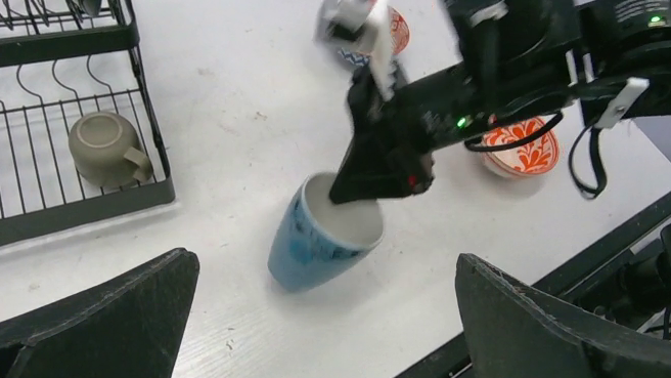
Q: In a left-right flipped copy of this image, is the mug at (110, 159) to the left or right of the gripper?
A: Right.
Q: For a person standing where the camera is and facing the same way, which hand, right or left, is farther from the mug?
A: Right.
